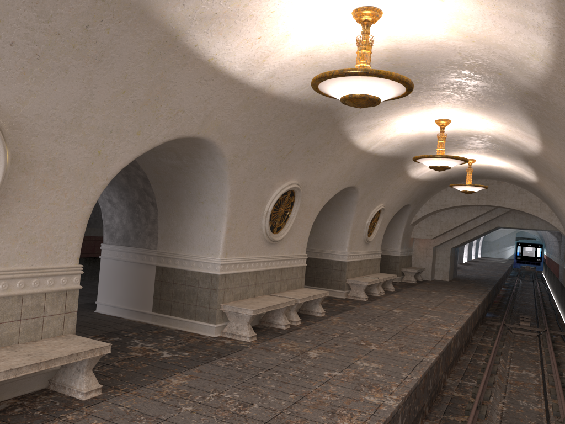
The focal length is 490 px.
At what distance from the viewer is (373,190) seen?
12863mm

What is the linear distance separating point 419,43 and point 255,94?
2031 millimetres

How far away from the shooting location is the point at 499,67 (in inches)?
217

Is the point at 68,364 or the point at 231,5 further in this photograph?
the point at 68,364

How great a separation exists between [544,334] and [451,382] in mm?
7510

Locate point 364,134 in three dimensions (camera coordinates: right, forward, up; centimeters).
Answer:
(155, 925, 146)

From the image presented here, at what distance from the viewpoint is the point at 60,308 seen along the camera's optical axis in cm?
508

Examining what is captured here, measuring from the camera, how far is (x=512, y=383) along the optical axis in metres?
10.3

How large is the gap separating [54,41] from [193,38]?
1300 mm

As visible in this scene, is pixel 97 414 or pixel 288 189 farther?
pixel 288 189

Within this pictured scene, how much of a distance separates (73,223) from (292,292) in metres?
5.39

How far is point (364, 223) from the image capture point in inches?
545

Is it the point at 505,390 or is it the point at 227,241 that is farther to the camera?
the point at 505,390

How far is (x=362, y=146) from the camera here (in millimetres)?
9808

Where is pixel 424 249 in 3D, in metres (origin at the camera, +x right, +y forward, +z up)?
(5.82, 20.12, -1.55)

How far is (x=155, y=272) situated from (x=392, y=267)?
12.0 meters

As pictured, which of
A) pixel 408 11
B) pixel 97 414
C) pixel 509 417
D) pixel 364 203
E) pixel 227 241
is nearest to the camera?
pixel 97 414

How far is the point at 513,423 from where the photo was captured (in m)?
8.07

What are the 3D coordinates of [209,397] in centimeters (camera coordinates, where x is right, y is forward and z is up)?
(-75, 506, -191)

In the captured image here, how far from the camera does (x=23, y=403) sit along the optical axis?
14.9 ft

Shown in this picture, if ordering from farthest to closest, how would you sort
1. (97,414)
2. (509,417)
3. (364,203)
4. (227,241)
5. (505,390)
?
(364,203)
(505,390)
(509,417)
(227,241)
(97,414)

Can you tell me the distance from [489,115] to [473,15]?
4.03 metres

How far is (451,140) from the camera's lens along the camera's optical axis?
1098 cm
